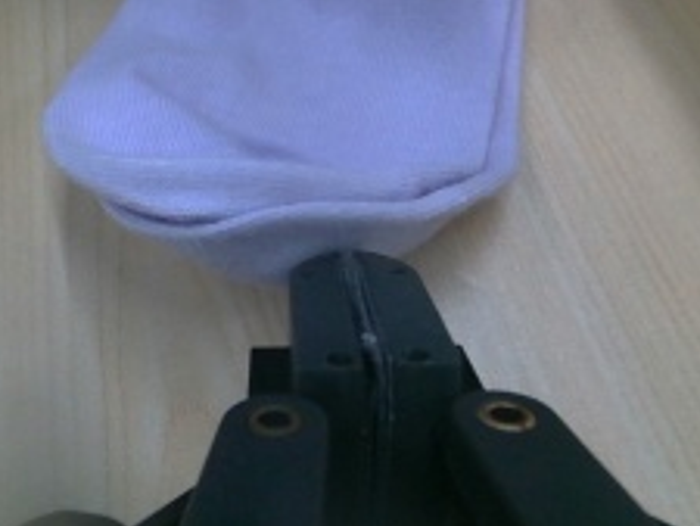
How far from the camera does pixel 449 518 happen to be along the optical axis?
0.069m

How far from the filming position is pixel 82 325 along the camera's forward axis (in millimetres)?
121

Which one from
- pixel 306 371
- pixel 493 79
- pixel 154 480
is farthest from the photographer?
pixel 493 79

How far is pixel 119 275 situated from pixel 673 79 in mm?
120

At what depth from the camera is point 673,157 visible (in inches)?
5.43

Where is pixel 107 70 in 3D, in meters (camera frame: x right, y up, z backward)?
(-0.044, 0.035, -0.119)

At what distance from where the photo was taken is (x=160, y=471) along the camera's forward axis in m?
0.110

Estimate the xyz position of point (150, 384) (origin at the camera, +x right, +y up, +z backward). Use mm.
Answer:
(-35, -21, -117)

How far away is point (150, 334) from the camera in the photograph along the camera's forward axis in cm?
12.1

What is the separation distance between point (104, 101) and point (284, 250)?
44mm

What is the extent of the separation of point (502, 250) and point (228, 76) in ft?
0.198

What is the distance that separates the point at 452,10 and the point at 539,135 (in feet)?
0.100

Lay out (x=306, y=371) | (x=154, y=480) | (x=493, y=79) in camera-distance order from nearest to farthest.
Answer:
(x=306, y=371) < (x=154, y=480) < (x=493, y=79)

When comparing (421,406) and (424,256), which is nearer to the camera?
(421,406)

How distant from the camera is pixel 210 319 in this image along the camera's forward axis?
0.122m

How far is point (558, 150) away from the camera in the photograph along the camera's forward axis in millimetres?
139

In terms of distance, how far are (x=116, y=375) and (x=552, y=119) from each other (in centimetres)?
9.9

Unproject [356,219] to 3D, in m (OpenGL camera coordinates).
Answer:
(0.001, 0.006, -0.094)

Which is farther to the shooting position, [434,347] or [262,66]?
[262,66]

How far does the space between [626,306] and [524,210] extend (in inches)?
0.99

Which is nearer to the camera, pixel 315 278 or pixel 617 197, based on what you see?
pixel 315 278

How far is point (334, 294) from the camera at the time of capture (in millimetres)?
83

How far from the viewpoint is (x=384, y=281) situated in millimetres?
86
